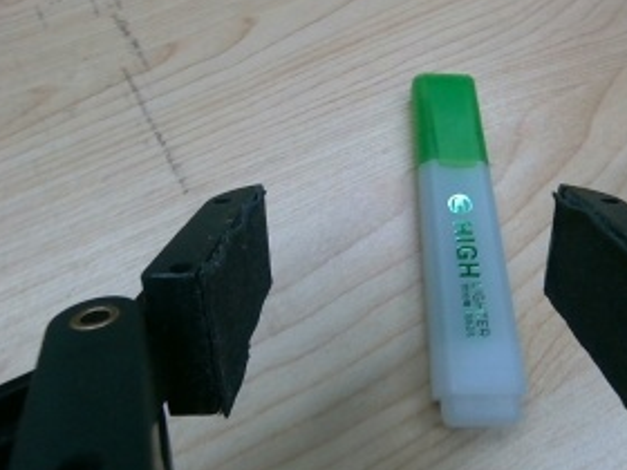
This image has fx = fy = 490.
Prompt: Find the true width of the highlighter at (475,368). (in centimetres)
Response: 2.3 centimetres

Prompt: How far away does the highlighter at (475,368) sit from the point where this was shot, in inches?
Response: 5.1 inches

